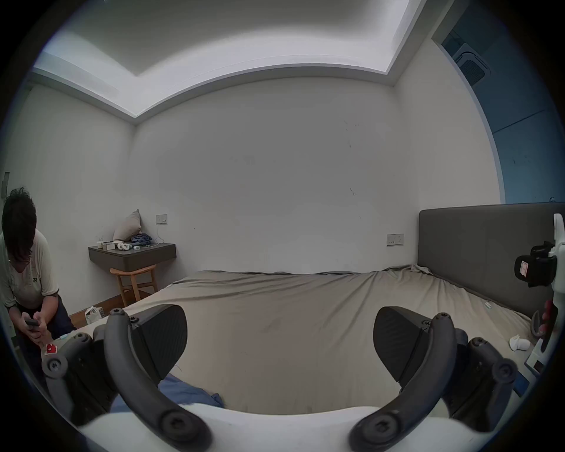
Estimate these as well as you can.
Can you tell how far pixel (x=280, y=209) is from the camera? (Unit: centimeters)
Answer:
130.6 centimeters from the camera.
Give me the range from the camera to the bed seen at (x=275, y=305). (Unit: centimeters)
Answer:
Its depth is about 80.8 centimeters.
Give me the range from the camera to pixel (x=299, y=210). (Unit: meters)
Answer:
Maybe 1.291 meters.
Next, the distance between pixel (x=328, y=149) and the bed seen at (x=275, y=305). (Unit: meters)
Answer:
Close to 1.196 meters.
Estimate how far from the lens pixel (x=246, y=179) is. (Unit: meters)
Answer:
About 1.326 meters from the camera.
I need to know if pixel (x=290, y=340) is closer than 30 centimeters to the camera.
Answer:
no
